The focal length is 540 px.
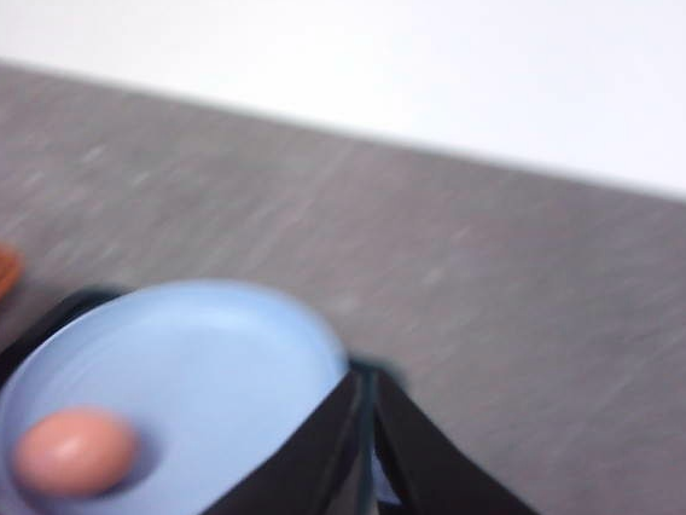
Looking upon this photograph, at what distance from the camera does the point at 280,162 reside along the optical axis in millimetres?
661

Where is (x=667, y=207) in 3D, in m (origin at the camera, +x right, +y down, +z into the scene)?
(0.386, -0.060, 0.639)

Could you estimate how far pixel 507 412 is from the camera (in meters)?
0.378

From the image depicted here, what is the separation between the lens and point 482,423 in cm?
36.9

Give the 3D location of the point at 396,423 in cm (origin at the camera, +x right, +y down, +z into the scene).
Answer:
(0.9, 2.9, 9.6)

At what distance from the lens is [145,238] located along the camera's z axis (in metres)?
0.516

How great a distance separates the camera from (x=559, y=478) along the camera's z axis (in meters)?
0.339

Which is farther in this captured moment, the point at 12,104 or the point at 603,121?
the point at 12,104

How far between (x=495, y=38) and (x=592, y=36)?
107mm

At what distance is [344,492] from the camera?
84mm

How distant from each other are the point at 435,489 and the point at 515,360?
36.7 centimetres

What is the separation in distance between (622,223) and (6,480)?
59.9 cm

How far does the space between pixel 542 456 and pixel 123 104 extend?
68.1cm

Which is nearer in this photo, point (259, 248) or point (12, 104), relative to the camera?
point (259, 248)

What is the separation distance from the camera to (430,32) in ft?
2.163

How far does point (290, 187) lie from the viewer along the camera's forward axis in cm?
61.4

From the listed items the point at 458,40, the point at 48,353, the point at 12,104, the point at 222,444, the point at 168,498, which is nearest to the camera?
the point at 168,498

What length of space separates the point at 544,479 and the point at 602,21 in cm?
50.6

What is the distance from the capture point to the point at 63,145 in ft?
2.142

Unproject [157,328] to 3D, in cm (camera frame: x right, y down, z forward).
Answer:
(-13.3, 5.1, 40.0)

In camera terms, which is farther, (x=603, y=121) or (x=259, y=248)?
(x=603, y=121)

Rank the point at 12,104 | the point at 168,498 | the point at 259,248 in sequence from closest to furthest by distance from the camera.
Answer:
the point at 168,498 < the point at 259,248 < the point at 12,104

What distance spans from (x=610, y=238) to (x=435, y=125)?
0.268m
